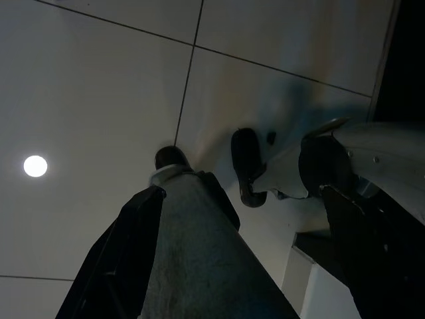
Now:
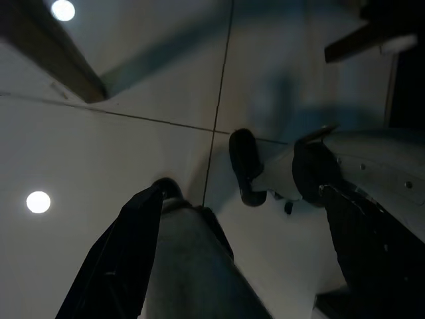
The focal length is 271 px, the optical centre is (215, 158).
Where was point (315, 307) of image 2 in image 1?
[294, 245]
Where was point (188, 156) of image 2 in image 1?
[165, 66]
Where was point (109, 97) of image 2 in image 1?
out of view
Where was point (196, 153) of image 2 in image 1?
[175, 63]
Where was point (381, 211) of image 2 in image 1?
on the gripper
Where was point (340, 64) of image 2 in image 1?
out of view
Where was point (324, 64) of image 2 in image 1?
out of view
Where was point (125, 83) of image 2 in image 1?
out of view
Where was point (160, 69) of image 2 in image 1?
out of view
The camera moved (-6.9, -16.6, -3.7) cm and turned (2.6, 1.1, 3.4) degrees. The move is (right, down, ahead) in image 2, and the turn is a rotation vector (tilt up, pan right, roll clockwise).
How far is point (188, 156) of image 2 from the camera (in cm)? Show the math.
Same point in image 1: (165, 66)
Lens distortion: small
With the camera's turn undone = (165, 66) rotated by (-2.6, -1.1, -3.4) degrees = (155, 82)
Disparity in y = 82 - 156 = -74 px
Pixels from centre = 82 - 158 = -76 px
Depth = (focal length · move down - pixels from centre · move ahead) / disparity = (271 · (-16.6) - (-76) · (-3.7)) / (-74) = (-4498.6 - 281.2) / (-74) = -4779.8 / (-74) = 64.6 cm
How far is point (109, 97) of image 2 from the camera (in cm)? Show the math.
Same point in image 1: out of view, so can't triangulate
Estimated depth ≈ 59.0 cm
